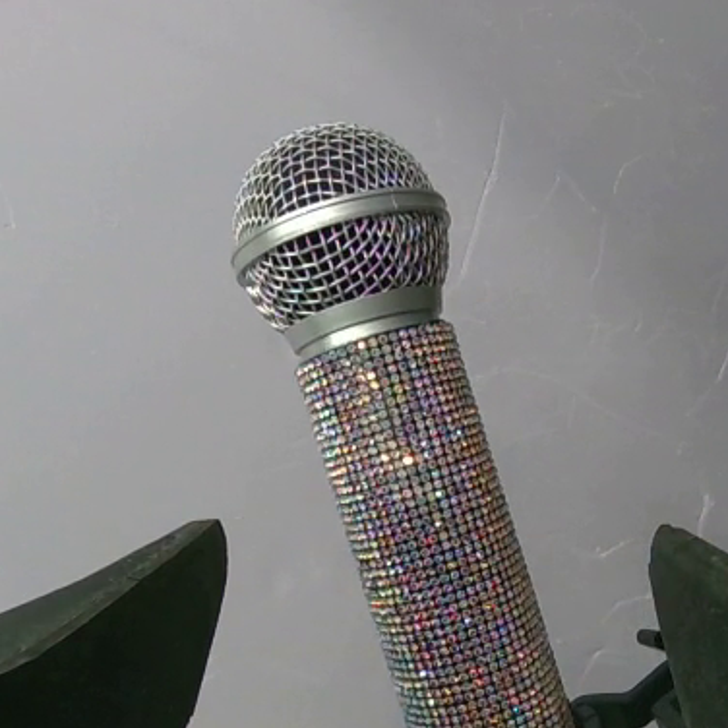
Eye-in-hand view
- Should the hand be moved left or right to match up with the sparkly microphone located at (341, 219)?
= left
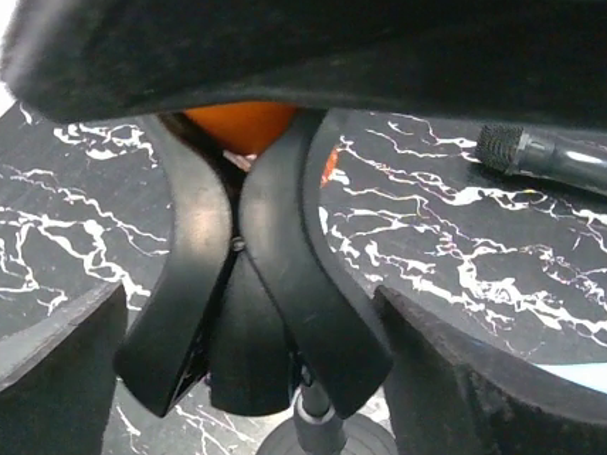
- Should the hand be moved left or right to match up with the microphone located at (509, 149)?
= right
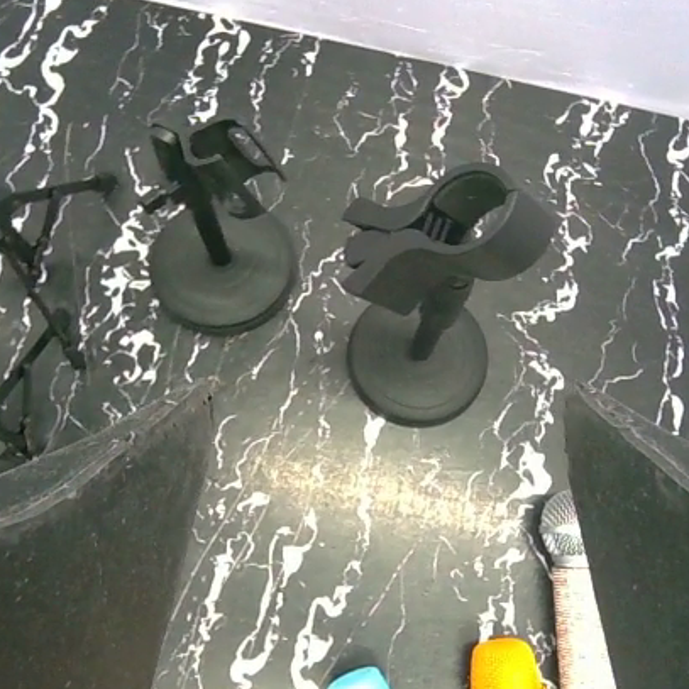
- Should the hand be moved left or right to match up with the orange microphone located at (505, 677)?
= right
